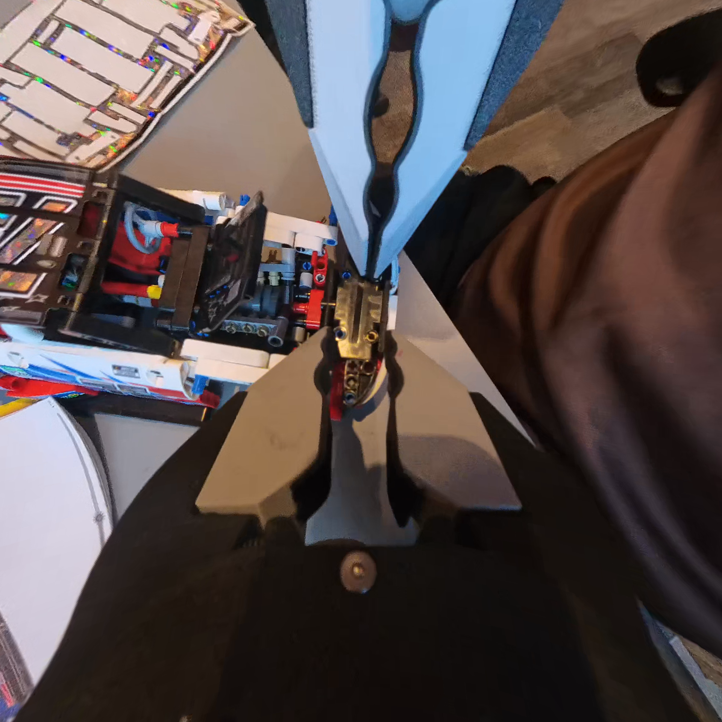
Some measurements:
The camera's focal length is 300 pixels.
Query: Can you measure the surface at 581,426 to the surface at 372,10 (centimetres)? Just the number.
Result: 19.6
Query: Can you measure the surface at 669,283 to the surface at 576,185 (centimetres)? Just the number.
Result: 10.3
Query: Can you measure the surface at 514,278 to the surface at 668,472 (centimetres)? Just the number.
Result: 13.7
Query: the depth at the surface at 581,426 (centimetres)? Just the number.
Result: 16.3
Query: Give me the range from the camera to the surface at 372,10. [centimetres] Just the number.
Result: 9.2
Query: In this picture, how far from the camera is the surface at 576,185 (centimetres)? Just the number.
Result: 20.3
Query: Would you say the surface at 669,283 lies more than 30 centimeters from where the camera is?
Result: No.
